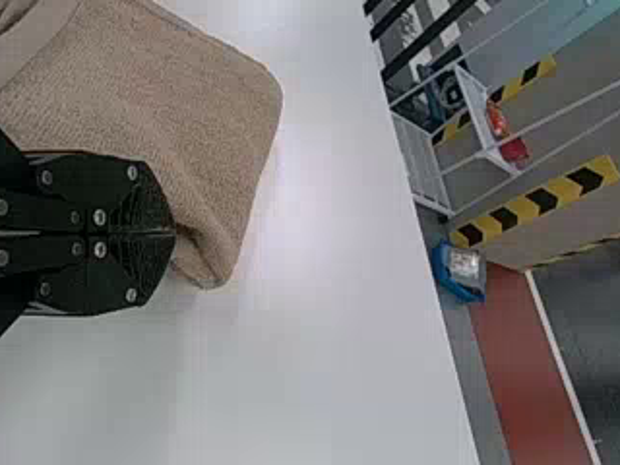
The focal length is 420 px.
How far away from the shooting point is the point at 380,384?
0.32 metres

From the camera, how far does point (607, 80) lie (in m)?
1.77

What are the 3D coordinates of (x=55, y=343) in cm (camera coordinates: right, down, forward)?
(-11.8, 5.1, 19.4)

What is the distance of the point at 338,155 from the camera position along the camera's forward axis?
40.7 centimetres

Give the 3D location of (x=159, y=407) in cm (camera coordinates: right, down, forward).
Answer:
(-7.5, 8.8, 21.1)

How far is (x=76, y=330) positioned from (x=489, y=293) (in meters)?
2.42

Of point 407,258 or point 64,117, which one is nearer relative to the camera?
point 64,117

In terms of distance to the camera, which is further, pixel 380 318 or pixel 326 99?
pixel 326 99

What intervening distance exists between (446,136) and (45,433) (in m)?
2.44

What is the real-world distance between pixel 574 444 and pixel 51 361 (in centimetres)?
274.1

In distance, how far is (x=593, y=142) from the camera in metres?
1.75

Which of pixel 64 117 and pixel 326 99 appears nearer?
pixel 64 117

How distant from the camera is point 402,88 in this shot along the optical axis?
8.454ft

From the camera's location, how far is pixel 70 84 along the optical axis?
237mm

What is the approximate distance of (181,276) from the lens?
24.8 centimetres

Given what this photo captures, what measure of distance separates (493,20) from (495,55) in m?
0.25

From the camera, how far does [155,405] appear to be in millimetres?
211

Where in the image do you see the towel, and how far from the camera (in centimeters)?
(157, 107), 27.4 centimeters
